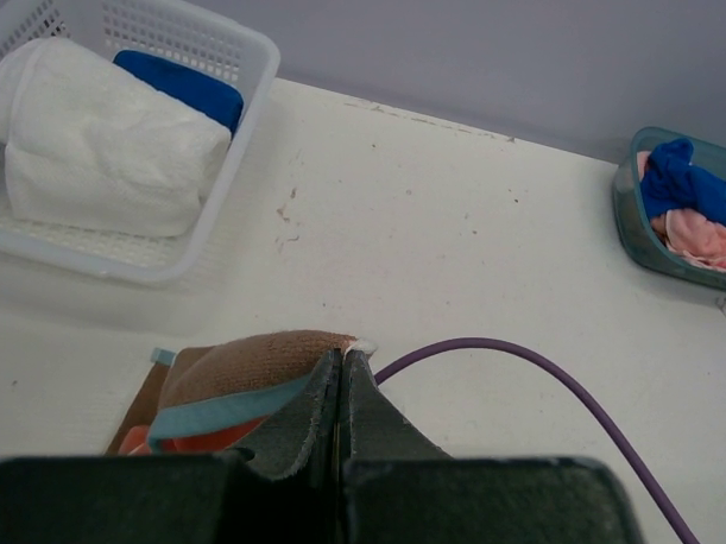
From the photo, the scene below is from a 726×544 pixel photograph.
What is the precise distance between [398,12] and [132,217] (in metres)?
0.417

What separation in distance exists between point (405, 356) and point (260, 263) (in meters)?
0.199

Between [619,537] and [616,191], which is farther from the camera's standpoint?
[616,191]

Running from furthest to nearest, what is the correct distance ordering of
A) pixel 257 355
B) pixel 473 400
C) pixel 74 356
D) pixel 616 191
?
pixel 616 191 > pixel 473 400 > pixel 74 356 > pixel 257 355

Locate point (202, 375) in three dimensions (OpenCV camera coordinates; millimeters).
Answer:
(-59, 38, 171)

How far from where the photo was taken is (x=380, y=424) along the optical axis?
87mm

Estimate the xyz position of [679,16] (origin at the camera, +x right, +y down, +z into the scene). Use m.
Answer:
(0.414, -0.335, 0.597)

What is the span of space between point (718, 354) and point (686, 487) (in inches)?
8.96

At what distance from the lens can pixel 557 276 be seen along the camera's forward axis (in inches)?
25.77

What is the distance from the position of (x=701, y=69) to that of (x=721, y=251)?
0.881ft

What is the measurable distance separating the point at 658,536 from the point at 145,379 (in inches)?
23.34

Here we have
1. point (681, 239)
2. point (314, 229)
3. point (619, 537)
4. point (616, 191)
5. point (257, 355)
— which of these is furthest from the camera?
point (616, 191)

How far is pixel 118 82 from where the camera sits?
0.470 m

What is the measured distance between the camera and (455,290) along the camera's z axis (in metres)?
0.595

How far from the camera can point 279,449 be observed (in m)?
0.075

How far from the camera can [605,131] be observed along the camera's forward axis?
776 mm

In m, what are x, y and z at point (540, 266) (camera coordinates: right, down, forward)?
(0.252, -0.007, 0.653)

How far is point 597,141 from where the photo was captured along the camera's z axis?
79.6cm

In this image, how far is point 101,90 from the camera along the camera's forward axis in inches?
18.09

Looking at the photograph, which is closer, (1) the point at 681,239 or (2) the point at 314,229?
(2) the point at 314,229

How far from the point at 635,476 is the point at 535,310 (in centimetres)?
23.1

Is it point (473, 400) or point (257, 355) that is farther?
point (473, 400)

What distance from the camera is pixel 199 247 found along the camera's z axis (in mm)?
416
